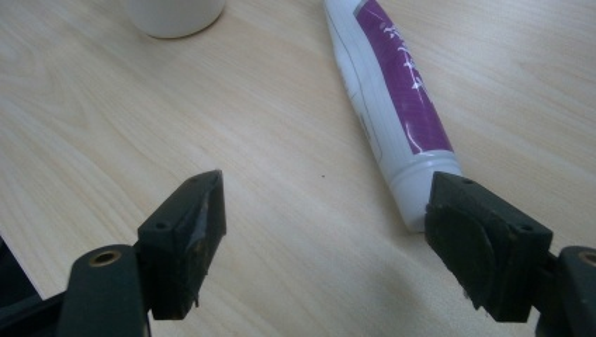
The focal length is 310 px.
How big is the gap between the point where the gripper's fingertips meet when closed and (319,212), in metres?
0.030

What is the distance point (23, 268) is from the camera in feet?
0.449

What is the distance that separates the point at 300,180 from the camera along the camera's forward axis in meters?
0.149

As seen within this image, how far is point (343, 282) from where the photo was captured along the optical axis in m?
0.123

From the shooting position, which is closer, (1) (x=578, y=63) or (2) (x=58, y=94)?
(1) (x=578, y=63)

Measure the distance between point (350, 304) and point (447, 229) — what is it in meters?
0.054

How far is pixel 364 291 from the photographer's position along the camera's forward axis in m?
0.120

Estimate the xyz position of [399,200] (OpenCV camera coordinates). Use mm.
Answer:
(41, 13, 121)

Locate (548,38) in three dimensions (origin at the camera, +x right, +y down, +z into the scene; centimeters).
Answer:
(15.5, -8.0, 18.7)

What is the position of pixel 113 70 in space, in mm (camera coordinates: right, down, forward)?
(-124, -66, 205)

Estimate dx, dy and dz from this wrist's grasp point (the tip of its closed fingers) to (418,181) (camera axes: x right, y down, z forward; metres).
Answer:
(0.037, -0.001, 0.003)

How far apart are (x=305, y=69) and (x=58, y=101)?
0.159 m

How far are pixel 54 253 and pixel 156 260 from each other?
0.113m

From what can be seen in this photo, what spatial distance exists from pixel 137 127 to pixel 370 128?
0.132m

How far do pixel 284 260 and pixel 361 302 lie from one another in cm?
3.5

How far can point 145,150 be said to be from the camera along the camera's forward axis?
0.548 feet

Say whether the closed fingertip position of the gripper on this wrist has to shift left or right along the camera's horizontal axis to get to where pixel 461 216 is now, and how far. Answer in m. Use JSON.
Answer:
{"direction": "right", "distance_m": 0.032}

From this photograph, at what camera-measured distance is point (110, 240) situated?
14.0cm

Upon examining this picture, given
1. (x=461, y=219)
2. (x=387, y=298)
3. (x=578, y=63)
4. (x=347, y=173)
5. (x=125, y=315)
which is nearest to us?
(x=125, y=315)

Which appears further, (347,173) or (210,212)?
(347,173)

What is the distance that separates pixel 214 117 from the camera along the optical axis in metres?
0.175

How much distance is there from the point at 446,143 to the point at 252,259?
0.092m

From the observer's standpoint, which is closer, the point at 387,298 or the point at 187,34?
the point at 387,298

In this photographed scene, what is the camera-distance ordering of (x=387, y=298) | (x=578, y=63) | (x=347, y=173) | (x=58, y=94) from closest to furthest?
1. (x=387, y=298)
2. (x=347, y=173)
3. (x=578, y=63)
4. (x=58, y=94)

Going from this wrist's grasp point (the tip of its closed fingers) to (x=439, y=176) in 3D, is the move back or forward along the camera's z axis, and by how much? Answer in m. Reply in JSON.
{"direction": "back", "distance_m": 0.025}

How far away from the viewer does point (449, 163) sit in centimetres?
11.5

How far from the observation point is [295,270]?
0.127 metres
